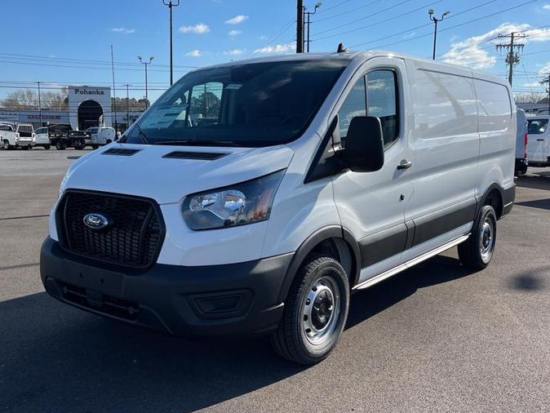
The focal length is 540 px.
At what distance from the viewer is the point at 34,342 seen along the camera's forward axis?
4.18 m

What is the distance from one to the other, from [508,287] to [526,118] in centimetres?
1460

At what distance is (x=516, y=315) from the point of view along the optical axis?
16.3ft

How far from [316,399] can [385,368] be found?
68 centimetres

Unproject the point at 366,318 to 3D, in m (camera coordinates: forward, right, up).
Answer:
(4.80, 0.81, -0.99)

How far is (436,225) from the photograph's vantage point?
17.0 ft

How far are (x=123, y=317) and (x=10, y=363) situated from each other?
1.10m

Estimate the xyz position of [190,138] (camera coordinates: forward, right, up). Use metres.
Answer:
(4.04, -0.63, 0.51)

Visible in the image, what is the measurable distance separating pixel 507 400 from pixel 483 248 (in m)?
3.28

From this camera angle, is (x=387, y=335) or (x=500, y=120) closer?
(x=387, y=335)

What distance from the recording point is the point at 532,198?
43.0ft

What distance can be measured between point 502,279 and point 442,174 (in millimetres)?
1735

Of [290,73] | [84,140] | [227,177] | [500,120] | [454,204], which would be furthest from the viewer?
[84,140]

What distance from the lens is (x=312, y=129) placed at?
368cm

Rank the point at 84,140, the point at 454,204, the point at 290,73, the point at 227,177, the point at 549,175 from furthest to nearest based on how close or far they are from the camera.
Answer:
1. the point at 84,140
2. the point at 549,175
3. the point at 454,204
4. the point at 290,73
5. the point at 227,177

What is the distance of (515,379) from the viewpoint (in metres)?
3.70

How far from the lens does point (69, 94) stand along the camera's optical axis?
59.6 metres

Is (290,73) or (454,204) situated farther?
(454,204)

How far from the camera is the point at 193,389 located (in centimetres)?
351

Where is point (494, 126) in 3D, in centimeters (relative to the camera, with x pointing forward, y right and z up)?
(644, 259, 95)

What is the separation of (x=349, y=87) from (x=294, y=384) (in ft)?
6.98

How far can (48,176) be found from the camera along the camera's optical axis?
17914mm

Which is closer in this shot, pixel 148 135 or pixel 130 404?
pixel 130 404
